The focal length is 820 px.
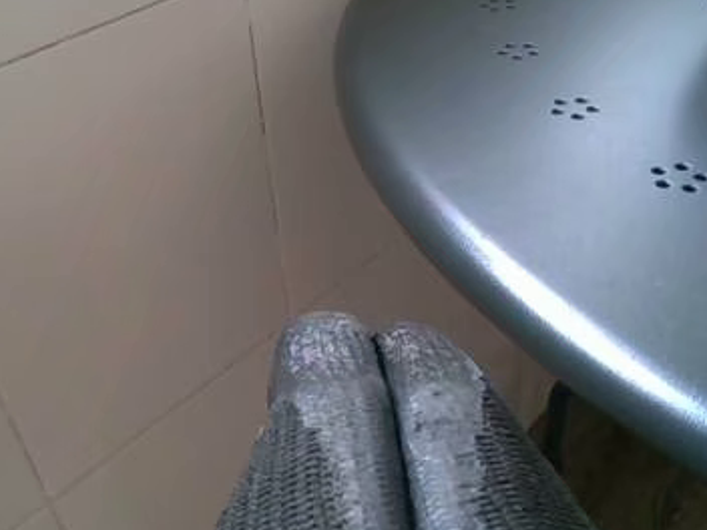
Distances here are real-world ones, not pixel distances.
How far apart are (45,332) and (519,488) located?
1.316 feet

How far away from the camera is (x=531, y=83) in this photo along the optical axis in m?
0.317

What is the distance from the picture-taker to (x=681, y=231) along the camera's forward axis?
0.232 metres

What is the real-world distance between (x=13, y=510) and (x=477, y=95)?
1.129 ft

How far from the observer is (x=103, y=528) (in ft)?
1.689

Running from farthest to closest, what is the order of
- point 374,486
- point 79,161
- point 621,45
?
point 79,161 → point 621,45 → point 374,486

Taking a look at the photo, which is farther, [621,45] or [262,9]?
[262,9]

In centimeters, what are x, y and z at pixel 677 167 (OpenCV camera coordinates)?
(10.2, -3.1, 26.1)

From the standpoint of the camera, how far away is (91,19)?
0.369 m

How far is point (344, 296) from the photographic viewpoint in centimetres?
61.7

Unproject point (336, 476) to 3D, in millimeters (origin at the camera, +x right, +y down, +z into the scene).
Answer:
(-1, 17, 64)

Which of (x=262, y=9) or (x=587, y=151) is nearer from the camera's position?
(x=587, y=151)

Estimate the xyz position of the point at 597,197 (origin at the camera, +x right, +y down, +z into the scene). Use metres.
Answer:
(0.073, -0.020, 0.249)

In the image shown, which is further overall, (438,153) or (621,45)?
(621,45)

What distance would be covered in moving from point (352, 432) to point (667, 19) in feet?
1.099

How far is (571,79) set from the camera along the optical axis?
31.6 cm

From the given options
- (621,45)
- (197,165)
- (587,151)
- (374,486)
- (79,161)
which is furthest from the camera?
(197,165)

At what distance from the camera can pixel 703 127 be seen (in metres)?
0.277

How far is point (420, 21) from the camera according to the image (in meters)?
0.377

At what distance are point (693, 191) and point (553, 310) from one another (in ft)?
0.230

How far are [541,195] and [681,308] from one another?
0.061 meters

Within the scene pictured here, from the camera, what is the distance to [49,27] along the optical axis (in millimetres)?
355

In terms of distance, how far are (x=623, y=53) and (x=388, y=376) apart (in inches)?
11.35
